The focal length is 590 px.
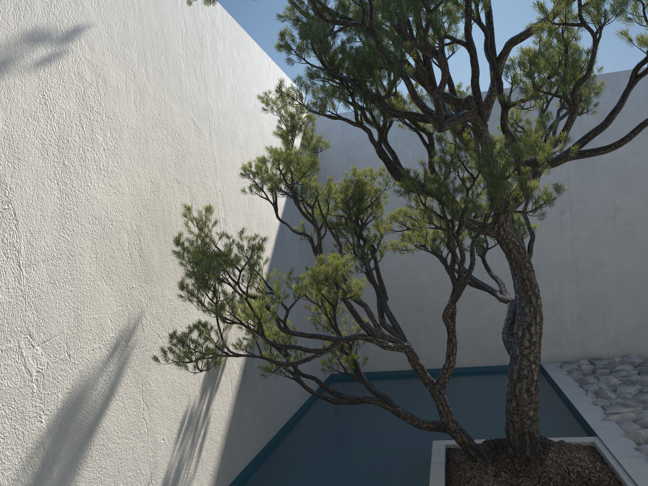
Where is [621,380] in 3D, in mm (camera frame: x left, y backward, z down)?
(-2427, -4742, 1125)

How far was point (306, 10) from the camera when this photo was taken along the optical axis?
2.52m

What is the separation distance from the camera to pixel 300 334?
2.74 meters

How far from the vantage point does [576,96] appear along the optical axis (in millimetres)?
2228

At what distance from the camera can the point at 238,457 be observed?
3.47 meters

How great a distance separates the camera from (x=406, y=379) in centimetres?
586

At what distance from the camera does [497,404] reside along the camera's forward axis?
4658mm

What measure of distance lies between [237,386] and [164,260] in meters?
1.12

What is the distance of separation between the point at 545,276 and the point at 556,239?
1.25 feet

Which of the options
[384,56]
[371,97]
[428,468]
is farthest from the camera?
[428,468]

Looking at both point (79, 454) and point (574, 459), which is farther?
point (574, 459)

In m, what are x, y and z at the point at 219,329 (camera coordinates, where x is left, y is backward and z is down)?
(0.45, -2.50, 0.37)

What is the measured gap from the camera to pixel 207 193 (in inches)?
136

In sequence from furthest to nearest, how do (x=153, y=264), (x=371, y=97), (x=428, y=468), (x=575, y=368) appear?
(x=575, y=368) → (x=428, y=468) → (x=153, y=264) → (x=371, y=97)

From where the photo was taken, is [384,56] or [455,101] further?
[455,101]

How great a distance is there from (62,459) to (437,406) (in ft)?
6.30

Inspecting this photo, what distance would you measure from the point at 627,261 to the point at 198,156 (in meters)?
4.35

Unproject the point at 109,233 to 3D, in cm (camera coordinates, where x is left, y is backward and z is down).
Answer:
(88, -240, -4)

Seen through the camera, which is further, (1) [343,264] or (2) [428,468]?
(2) [428,468]

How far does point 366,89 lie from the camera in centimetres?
252

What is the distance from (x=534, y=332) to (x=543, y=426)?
4.35 feet

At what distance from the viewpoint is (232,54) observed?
416 cm

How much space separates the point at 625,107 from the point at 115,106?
16.3 ft
